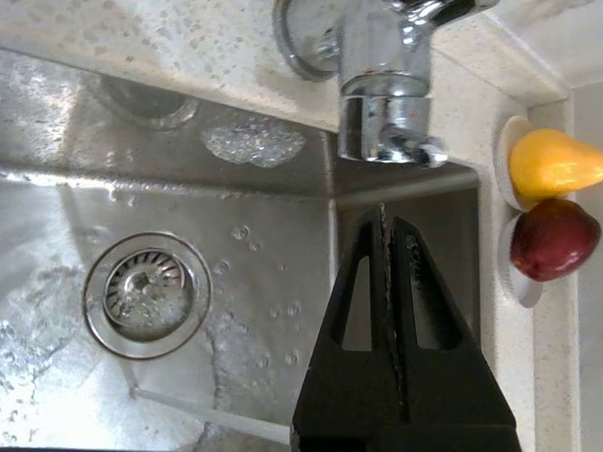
The red apple has a width of 7.9 cm.
From the lens, the yellow pear is about 45.1 cm away.
The actual distance between the yellow pear and the drain is close to 43.6 cm.
